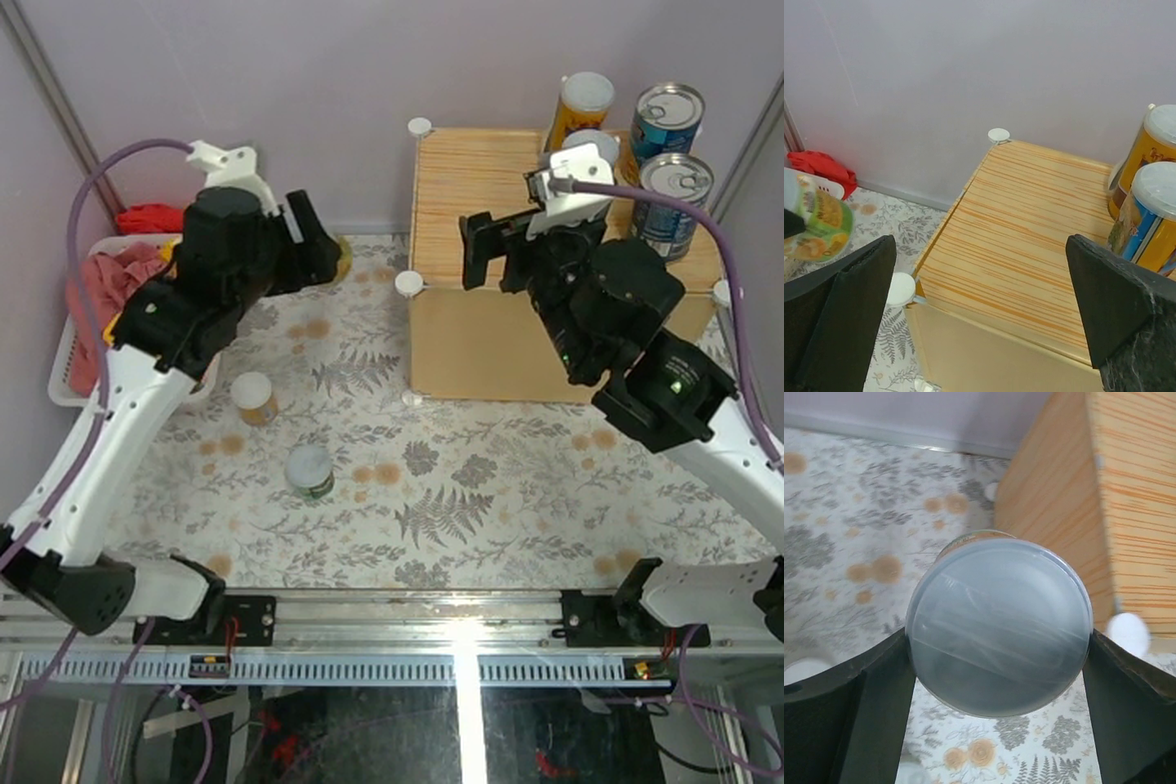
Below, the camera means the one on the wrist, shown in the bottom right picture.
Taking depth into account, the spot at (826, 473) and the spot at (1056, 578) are 0.522m apart.
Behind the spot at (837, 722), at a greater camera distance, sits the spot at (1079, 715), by 0.450m.
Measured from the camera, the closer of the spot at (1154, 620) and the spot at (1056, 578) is the spot at (1056, 578).
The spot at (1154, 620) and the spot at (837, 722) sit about 0.254m from each other.
